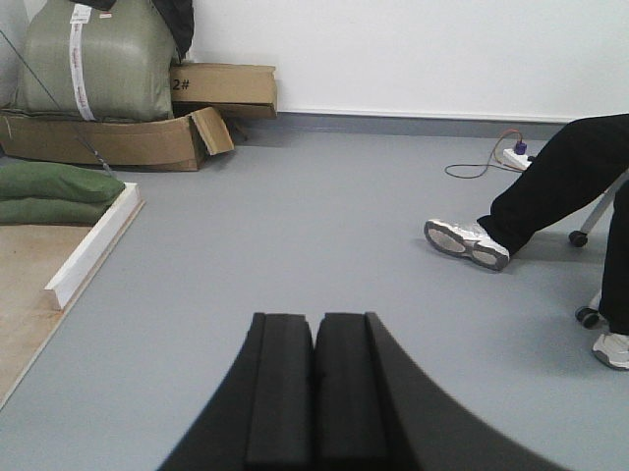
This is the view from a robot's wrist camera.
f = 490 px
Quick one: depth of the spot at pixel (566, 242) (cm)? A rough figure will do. It's about 181 cm away.
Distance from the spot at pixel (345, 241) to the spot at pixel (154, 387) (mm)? 830 mm or so.
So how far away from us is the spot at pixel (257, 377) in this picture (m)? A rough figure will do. 0.11 m from the camera.
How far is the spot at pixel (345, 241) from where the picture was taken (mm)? I'd say 1776 mm.
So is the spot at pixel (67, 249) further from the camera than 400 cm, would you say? No.
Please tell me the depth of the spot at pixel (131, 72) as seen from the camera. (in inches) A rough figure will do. 79 in.
